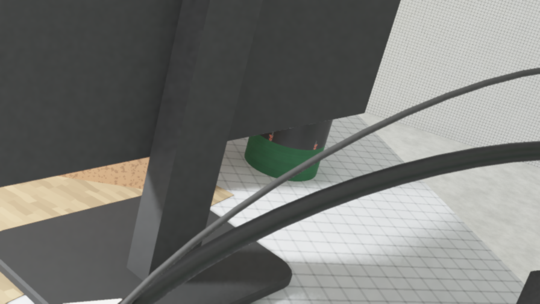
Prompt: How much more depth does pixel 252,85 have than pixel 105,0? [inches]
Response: 6.1

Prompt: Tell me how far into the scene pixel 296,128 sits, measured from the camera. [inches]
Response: 34.0

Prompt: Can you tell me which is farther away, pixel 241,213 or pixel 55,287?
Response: pixel 241,213

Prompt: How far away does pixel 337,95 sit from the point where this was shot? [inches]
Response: 30.1

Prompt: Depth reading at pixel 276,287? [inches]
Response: 26.3

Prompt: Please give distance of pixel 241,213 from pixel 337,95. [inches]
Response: 6.0

